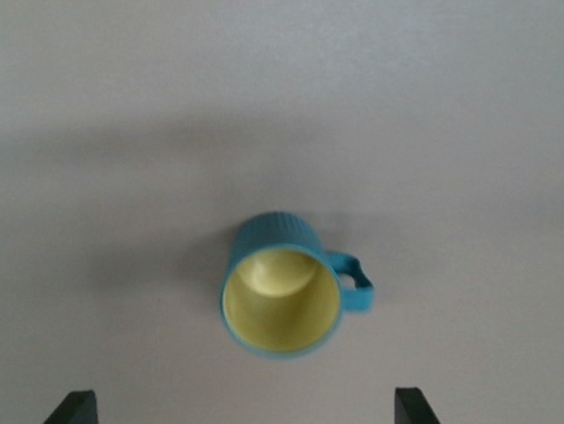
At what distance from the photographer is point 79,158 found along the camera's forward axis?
0.392 m

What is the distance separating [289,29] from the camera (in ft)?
1.233

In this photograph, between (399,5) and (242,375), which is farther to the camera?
(242,375)

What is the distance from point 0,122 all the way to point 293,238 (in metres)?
0.244

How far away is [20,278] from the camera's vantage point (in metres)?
0.415

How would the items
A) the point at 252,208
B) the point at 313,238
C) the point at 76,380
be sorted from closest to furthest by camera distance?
the point at 313,238, the point at 252,208, the point at 76,380

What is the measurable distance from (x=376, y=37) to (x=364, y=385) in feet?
0.984

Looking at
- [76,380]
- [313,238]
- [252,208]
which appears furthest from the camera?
[76,380]

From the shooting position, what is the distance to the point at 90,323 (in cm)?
42.8

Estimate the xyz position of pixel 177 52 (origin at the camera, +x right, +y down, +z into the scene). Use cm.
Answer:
(-7.8, -11.9, 37.6)

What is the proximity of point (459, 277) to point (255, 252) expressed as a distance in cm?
20.3

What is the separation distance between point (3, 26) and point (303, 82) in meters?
0.225

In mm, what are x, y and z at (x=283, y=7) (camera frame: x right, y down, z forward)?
(1, -151, 371)

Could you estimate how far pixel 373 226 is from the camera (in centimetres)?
41.8

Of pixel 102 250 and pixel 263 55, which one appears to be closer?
pixel 263 55

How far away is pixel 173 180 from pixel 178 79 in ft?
0.255

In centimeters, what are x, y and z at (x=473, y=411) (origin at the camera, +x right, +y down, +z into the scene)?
(18.0, 18.7, 46.9)

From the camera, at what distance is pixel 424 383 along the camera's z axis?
0.459 meters

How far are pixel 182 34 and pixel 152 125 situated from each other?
7.2cm

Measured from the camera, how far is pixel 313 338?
13.69 inches

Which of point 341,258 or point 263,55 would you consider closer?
point 263,55

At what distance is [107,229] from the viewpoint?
1.338ft

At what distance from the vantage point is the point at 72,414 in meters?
0.131
